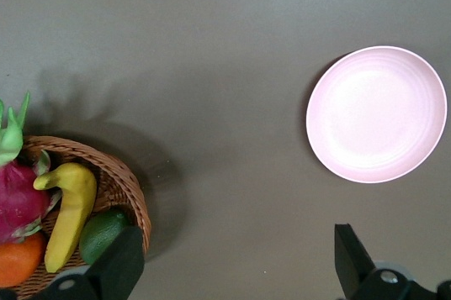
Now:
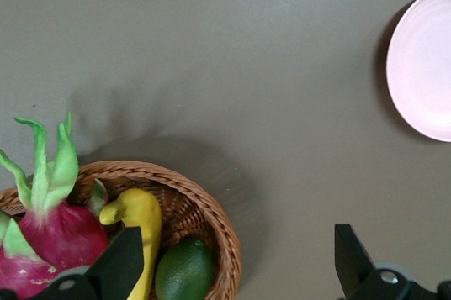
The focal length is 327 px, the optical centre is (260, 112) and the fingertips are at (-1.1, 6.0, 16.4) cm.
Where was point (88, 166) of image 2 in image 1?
[38, 138]
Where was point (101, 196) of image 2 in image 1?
[45, 163]
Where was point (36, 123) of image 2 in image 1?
out of view
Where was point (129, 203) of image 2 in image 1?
[62, 175]
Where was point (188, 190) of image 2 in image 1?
[115, 174]
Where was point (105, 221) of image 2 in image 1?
[37, 187]
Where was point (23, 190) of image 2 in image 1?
out of view
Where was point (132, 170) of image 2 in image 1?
[73, 148]
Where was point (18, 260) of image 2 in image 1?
out of view
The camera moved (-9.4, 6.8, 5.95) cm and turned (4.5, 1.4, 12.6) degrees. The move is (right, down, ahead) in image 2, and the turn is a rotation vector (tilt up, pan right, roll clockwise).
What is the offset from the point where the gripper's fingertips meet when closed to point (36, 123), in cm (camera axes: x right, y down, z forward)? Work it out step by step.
Match in image 1: out of view, so can't triangulate
Depth: about 29.0 cm
Right of the camera: about -20.1 cm
Down from the camera: about 1.0 cm
From the fingertips = (right, down, depth) - fingertips = (-20.1, 1.0, 29.0) - (-1.1, 6.0, 16.4) = (-19.0, -5.0, 12.6) cm
Between the fingers? no
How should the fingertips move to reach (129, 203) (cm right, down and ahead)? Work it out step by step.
Match in image 1: (62, 175)
Lens distortion: small
With the camera's turn undone = (62, 175) rotated by (-4.5, -1.4, -12.6) degrees = (68, 248)
Shift in x = 68 - 129 = -61 px
Pixels from centre = 68 - 260 = -192 px
Depth = (focal length * move right - pixels from centre * move ahead) / shift = (327 * (-9.4) - (-192) * 5.95) / (-61) = (-3073.8 - (-1142.4)) / (-61) = -1931.4 / (-61) = 31.7 cm
Right of the camera: about -12.8 cm
Down from the camera: about 8.9 cm
From the fingertips = (right, down, depth) - fingertips = (-12.8, 8.9, 31.7) - (-1.1, 6.0, 16.4) = (-11.7, 2.9, 15.3) cm
Between the fingers? no
